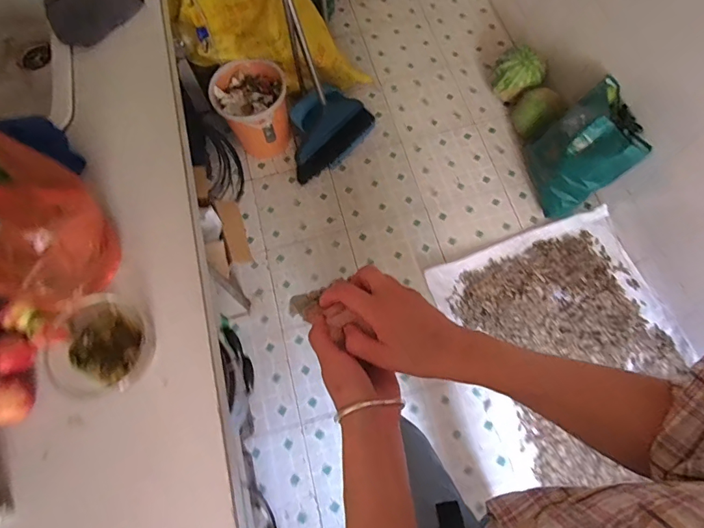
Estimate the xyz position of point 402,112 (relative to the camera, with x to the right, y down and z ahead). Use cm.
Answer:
(20.4, -62.1, 171.6)

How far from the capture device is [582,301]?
139.7cm

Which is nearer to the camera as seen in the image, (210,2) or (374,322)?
(374,322)

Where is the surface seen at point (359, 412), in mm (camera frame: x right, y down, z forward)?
(6, 129, 364)

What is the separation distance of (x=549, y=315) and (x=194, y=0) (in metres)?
1.499

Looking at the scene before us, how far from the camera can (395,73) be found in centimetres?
180.1

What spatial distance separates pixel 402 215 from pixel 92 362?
1.131 m

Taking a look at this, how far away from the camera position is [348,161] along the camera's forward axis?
5.321 ft

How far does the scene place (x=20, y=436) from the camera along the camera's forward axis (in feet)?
1.912

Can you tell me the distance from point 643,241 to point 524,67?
74.2 cm

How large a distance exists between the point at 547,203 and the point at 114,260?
134.0 centimetres

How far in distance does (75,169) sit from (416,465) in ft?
2.609

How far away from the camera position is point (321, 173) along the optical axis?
1.600m

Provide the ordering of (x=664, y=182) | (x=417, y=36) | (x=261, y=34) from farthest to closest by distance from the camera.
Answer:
(x=417, y=36)
(x=261, y=34)
(x=664, y=182)

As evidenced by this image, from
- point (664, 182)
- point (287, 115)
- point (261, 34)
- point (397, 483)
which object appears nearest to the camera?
point (397, 483)

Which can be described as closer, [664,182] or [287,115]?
[664,182]

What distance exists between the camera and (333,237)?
152.4 centimetres

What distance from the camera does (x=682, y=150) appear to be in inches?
47.93

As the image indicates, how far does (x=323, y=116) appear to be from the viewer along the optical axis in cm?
159.2

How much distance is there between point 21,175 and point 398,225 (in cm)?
113.1

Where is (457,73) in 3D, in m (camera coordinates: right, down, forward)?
(0.447, -0.808, 1.783)

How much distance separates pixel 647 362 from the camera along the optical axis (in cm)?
133.4

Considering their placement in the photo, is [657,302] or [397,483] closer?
[397,483]
